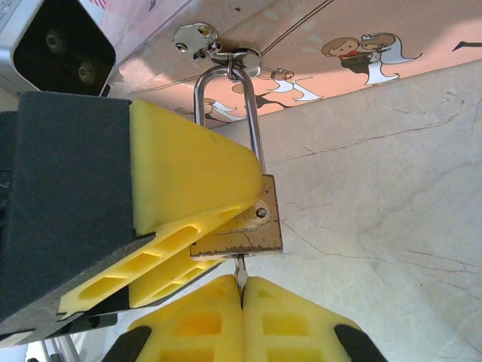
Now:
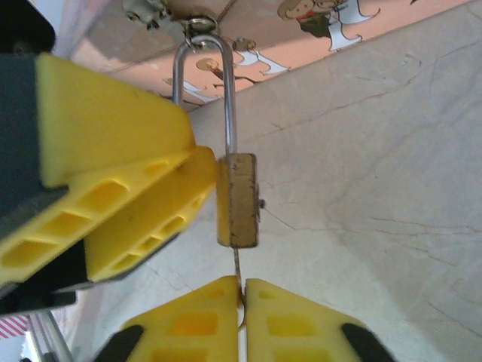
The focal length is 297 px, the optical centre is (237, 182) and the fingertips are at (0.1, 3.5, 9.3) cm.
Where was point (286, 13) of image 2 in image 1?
[330, 52]
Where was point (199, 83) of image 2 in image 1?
[231, 104]
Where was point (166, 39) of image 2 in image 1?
[209, 66]
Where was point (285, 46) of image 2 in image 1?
[322, 78]
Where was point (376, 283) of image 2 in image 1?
[410, 315]
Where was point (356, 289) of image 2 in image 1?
[388, 319]
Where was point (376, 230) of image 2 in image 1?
[412, 263]
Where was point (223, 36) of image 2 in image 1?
[263, 66]
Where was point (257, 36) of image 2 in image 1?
[296, 68]
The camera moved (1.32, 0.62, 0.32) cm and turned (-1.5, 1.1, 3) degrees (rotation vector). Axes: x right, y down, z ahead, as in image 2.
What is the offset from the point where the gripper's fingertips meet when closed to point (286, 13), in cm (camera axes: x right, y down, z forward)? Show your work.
Match in image 1: (330, 52)
Lens distortion: small
Corrected for the turn = (330, 52) rotated by (1.5, -1.1, -3) degrees = (318, 39)
Parallax in x = 318 - 286 = 32 px
Pixels from centre = 318 - 237 = 81 px
Depth = (focal length * move right - pixels from centre * move ahead) / parallax = (297 * 1.32 - 81 * 0.32) / 32 = (392.04 - 25.92) / 32 = 366.12 / 32 = 11.4 cm
Right of the camera = (x - centre x) * depth / focal length = (286 - 237) * 11.4 / 297 = 1.9 cm
Down from the camera = (y - centre y) * depth / focal length = (13 - 182) * 11.4 / 297 = -6.5 cm
From the fingertips = (right, down, depth) - fingertips = (1.9, -6.5, 11.4) - (0.1, 3.5, 9.3) = (1.8, -10.0, 2.1) cm
Between the fingers? no
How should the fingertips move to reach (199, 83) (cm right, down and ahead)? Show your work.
Match in image 1: (231, 104)
Lens distortion: small
Corrected for the turn = (231, 104) rotated by (1.5, -1.1, -3) degrees = (221, 96)
Parallax in x = 221 - 199 = 22 px
Pixels from centre = 221 - 237 = -16 px
Depth = (focal length * move right - pixels from centre * move ahead) / parallax = (297 * 1.32 - (-16) * 0.32) / 22 = (392.04 - (-5.12)) / 22 = 397.16 / 22 = 18.1 cm
Right of the camera = (x - centre x) * depth / focal length = (199 - 237) * 18.1 / 297 = -2.3 cm
Down from the camera = (y - centre y) * depth / focal length = (83 - 182) * 18.1 / 297 = -6.0 cm
From the fingertips = (right, down, depth) - fingertips = (-2.3, -6.0, 18.1) - (0.1, 3.5, 9.3) = (-2.4, -9.5, 8.8) cm
Between the fingers? no
